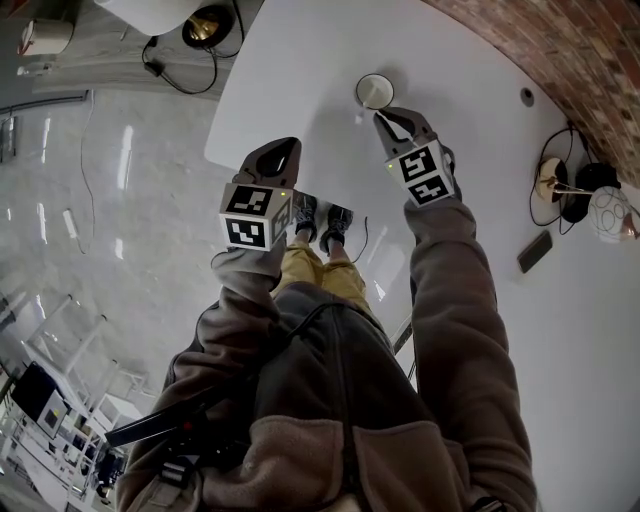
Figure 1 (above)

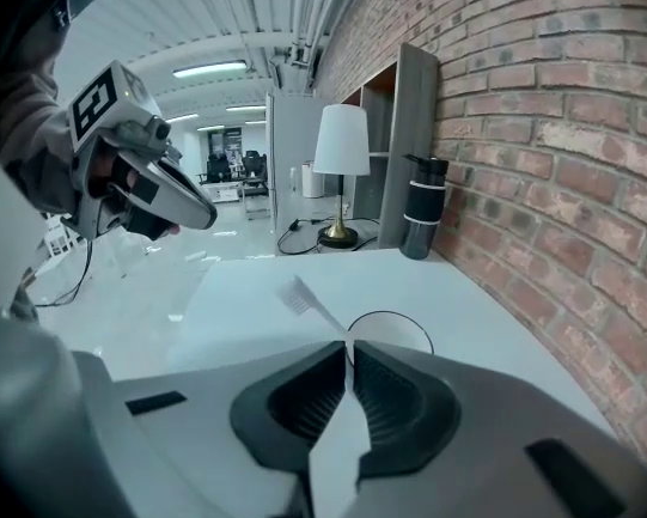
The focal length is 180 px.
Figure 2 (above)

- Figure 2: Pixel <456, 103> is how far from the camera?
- 296 mm
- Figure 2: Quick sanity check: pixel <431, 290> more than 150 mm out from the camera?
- Yes
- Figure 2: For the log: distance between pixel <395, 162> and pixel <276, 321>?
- 475 mm
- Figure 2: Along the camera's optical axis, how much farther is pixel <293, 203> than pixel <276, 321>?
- 677 mm
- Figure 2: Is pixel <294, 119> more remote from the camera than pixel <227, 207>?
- No
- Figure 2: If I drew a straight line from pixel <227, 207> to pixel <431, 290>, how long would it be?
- 4222 mm
